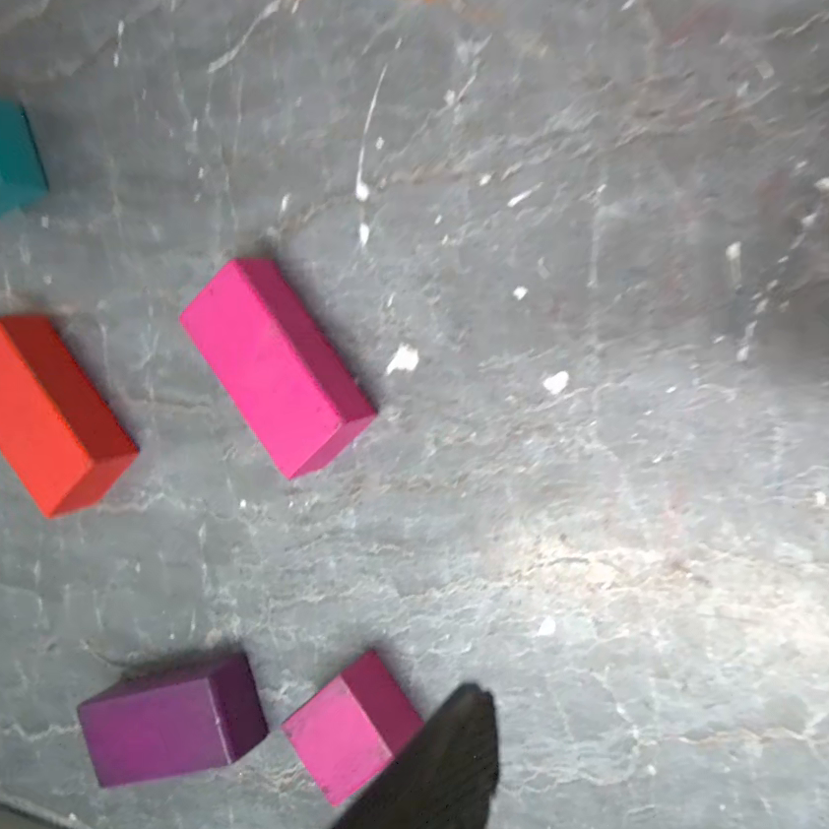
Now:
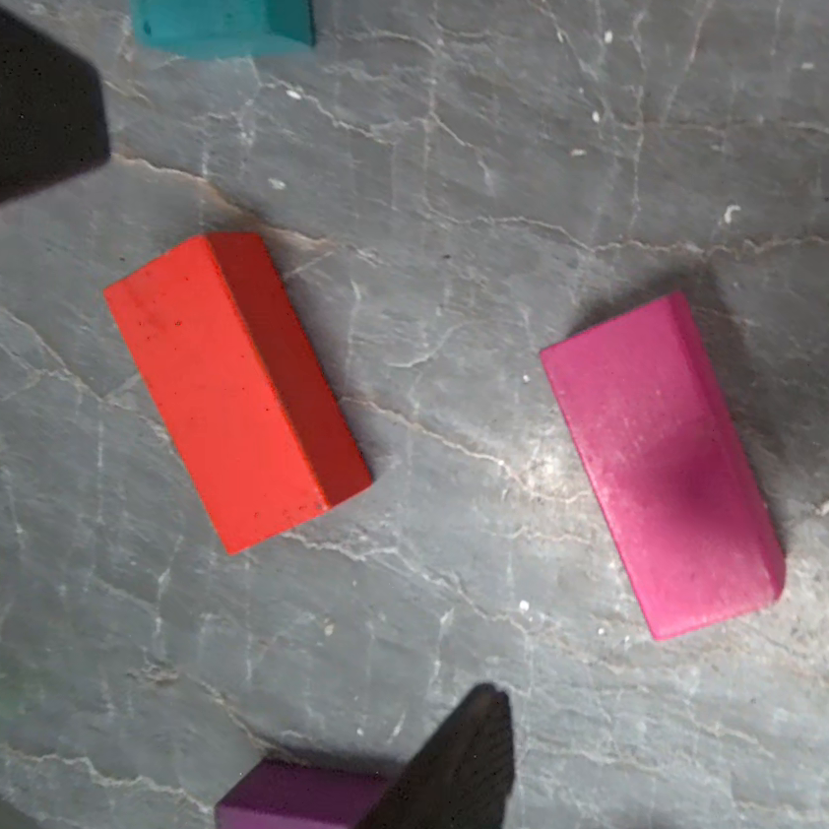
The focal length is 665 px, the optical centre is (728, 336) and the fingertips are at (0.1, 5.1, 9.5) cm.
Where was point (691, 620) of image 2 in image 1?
[307, 460]
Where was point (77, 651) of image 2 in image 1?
out of view
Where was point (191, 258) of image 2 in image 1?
out of view
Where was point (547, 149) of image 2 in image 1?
[181, 201]
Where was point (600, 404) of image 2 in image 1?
[215, 336]
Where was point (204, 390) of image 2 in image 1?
[9, 415]
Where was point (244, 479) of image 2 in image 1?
[46, 463]
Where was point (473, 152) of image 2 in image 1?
[144, 219]
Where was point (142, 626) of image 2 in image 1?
[31, 609]
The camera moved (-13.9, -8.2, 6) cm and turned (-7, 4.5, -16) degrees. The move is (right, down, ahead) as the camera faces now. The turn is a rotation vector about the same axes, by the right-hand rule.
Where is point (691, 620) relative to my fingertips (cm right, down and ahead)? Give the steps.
Match in image 1: (307, 460)
Lens distortion: small
Without the rotation = (307, 460) rotated by (7, -4.5, 16) degrees = (225, 249)
Shift in x = 225 - 691 = -466 px
Pixels from centre = 225 - 728 = -503 px
Depth = (focal length × move right - pixels from centre × move ahead) / shift = (665 × (-13.9) - (-503) × 6) / (-466) = (-9243.5 - (-3018)) / (-466) = -6225.5 / (-466) = 13.4 cm
Right of the camera ≈ -0.7 cm
Down from the camera ≈ 5.3 cm
From the fingertips = (right, down, depth) - fingertips = (-0.7, 5.3, 13.4) - (0.1, 5.1, 9.5) = (-0.8, 0.2, 3.9) cm
Between the fingers? no
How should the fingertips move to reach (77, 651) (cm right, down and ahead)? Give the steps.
Match in image 1: out of view, so can't triangulate
Depth ≈ 17.5 cm
Right of the camera ≈ -17.2 cm
Down from the camera ≈ 7.8 cm
From the fingertips = (right, down, depth) - fingertips = (-17.2, 7.8, 17.5) - (0.1, 5.1, 9.5) = (-17.3, 2.7, 8.0) cm
Between the fingers? no
